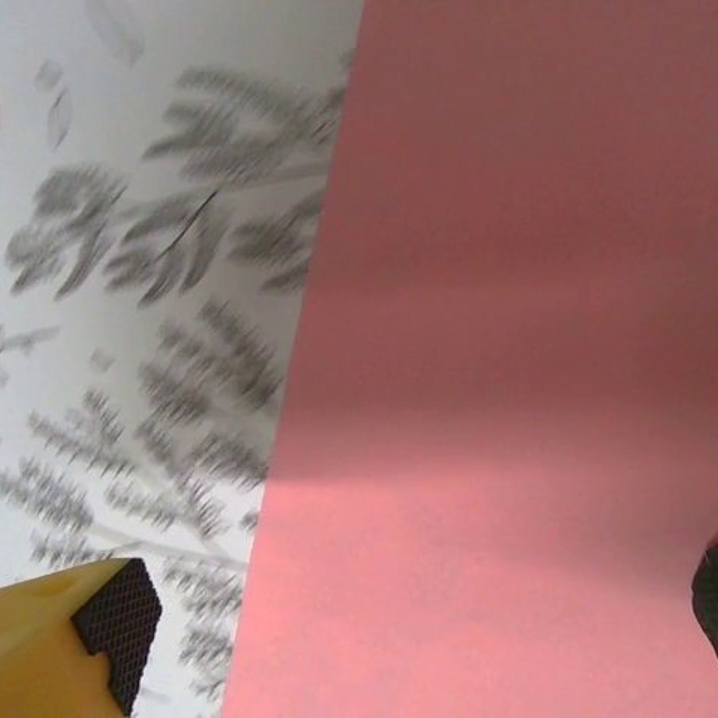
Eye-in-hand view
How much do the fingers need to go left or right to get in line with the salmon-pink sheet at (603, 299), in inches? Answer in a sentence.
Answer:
The lateral offset of the salmon-pink sheet from the gripper fingertips is 1.0 in to the right.
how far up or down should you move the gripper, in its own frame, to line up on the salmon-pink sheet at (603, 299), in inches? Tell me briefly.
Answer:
The gripper should go 1.7 in up.
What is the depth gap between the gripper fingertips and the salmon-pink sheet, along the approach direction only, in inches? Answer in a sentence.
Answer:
Moving straight along its axis, the tool tip reaches the level of the salmon-pink sheet after 0.5 in.
